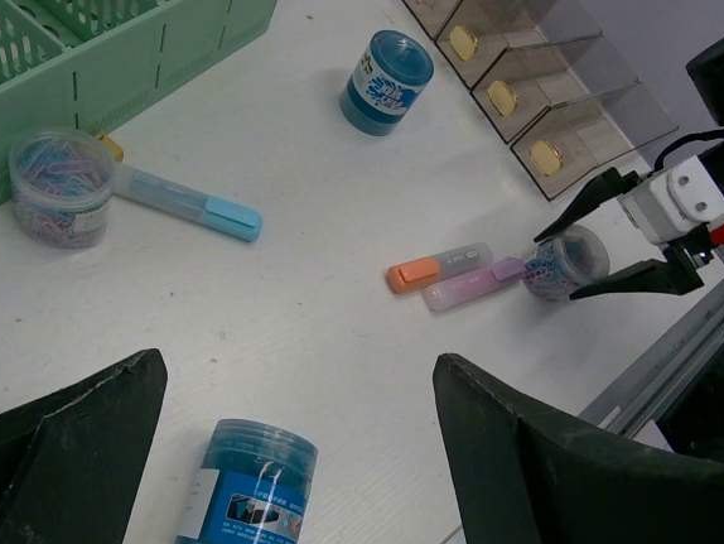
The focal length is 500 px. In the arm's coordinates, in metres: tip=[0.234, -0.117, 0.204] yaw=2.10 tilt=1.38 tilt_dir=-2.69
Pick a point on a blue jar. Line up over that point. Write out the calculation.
Blue jar: at (244, 511)
Spot straight below the gripper: (204, 454)
Error right in the picture ≈ 0.019 m
Error up in the picture ≈ -0.031 m
Picture right, in the arm's axes = (cos(yaw), sin(yaw)) = (cos(2.10), sin(2.10)) = (-0.505, 0.863)
Picture up, in the arm's axes = (-sin(yaw), cos(yaw)) = (-0.863, -0.505)
Move = error right × picture right + error up × picture up = 0.019 × (-0.505, 0.863) + (-0.031) × (-0.863, -0.505) = (0.017, 0.032) m
Target = tip + move = (0.234, -0.117) + (0.017, 0.032) = (0.251, -0.085) m
Length of the move = √(0.017² + 0.032²) = 0.036 m
Already lined up (within 0.02 m)? 0.036 ≥ 0.02, so no
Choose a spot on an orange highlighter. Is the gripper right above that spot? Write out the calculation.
Orange highlighter: at (409, 277)
Spot straight below the gripper: (204, 454)
Error right in the picture ≈ 0.154 m
Error up in the picture ≈ 0.159 m
Picture right, in the arm's axes = (cos(yaw), sin(yaw)) = (cos(2.10), sin(2.10)) = (-0.505, 0.863)
Picture up, in the arm's axes = (-sin(yaw), cos(yaw)) = (-0.863, -0.505)
Move = error right × picture right + error up × picture up = 0.154 × (-0.505, 0.863) + 0.159 × (-0.863, -0.505) = (-0.215, 0.053) m
Target = tip + move = (0.234, -0.117) + (-0.215, 0.053) = (0.019, -0.064) m
Length of the move = √((-0.215)² + 0.053²) = 0.221 m
Lined up (within 0.02 m)? 0.221 ≥ 0.02, so no
